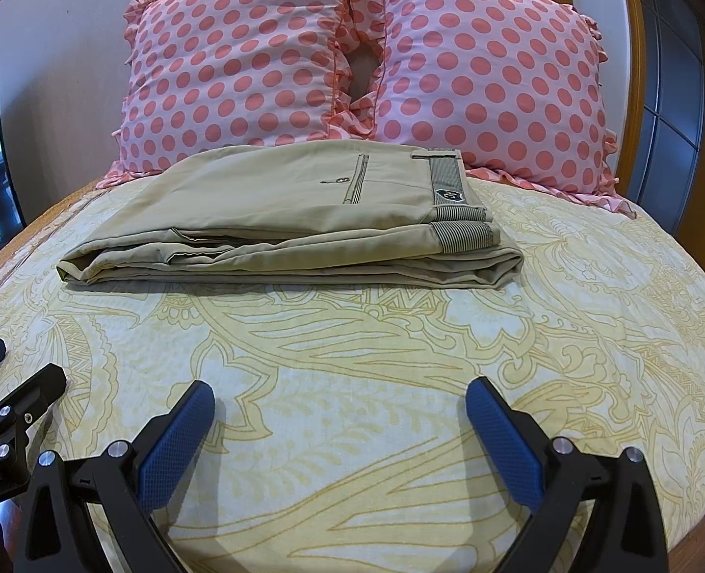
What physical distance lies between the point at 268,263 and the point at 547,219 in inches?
10.75

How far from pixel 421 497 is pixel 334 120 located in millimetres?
438

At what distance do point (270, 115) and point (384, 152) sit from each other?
7.38 inches

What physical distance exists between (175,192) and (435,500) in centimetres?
32.1

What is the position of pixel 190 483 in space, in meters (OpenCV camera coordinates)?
(-0.056, 0.068, 0.077)

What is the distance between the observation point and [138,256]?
0.150m

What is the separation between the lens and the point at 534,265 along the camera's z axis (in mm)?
185

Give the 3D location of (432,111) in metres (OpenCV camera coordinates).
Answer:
(0.107, -0.231, 0.343)

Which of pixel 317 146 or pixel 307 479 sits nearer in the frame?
pixel 307 479

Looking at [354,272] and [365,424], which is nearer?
[365,424]

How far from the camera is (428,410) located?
4.13 inches

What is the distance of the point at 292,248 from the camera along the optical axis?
154 millimetres

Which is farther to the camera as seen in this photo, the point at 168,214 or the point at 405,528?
the point at 168,214

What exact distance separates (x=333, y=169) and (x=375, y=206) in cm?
12.3

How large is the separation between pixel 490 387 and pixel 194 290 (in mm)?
161

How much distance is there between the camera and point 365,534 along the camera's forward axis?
6.7 centimetres

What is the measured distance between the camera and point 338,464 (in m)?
0.087

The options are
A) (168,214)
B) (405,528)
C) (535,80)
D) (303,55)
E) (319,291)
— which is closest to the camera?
(405,528)

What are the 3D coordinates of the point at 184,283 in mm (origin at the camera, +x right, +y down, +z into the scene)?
(-104, -2, 168)

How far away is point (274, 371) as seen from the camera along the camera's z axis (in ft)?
0.389

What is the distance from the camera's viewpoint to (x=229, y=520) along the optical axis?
0.068 meters

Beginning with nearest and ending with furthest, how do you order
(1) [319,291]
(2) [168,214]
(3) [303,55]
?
1. (1) [319,291]
2. (2) [168,214]
3. (3) [303,55]

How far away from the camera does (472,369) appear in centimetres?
11.9
